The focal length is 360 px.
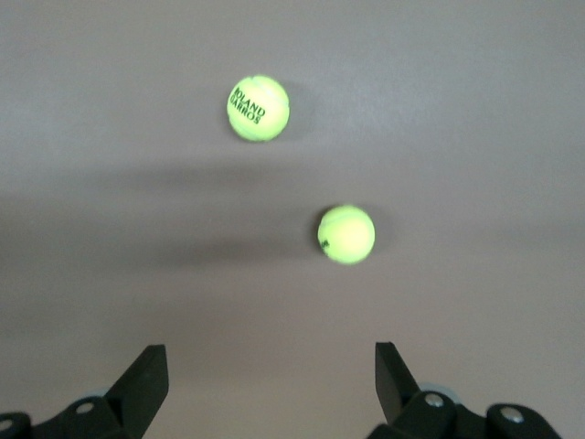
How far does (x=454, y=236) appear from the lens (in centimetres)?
45.7

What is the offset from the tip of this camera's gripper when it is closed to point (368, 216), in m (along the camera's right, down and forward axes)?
(0.105, -0.066, 0.286)

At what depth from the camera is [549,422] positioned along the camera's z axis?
1.730 feet

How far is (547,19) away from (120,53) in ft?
1.599

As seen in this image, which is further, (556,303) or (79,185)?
(556,303)

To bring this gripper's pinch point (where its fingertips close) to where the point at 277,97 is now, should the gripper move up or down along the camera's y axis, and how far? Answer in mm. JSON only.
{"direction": "up", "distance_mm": 187}

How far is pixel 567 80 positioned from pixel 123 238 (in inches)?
22.58

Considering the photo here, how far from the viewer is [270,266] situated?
1.526ft

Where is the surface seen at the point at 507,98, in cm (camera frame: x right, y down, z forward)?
(25.3, -14.6, 41.7)

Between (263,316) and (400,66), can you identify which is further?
(263,316)

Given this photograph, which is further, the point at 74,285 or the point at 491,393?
the point at 491,393

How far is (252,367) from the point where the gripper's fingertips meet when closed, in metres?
0.372

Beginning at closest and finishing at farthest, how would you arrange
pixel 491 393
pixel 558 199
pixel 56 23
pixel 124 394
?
pixel 124 394 → pixel 56 23 → pixel 558 199 → pixel 491 393

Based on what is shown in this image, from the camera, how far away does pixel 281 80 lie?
410mm

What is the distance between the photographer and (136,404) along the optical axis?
0.120 metres

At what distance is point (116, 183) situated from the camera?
17.23 inches

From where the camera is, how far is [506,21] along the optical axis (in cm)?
39.7

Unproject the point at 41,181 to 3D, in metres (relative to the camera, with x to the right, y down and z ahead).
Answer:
(-0.315, -0.049, 0.436)

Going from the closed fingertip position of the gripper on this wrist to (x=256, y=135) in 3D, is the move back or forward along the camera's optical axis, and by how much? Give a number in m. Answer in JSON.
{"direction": "forward", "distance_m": 0.217}

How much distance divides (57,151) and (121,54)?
0.142 meters

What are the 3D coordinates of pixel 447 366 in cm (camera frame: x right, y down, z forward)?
(21.9, 20.8, 50.3)

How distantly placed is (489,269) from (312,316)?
245 mm

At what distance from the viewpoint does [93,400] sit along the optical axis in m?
0.108

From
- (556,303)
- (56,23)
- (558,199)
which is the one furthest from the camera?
(556,303)

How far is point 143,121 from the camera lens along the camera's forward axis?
42.0cm

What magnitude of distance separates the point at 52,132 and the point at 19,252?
16.7cm

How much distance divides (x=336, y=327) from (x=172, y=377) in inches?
9.69
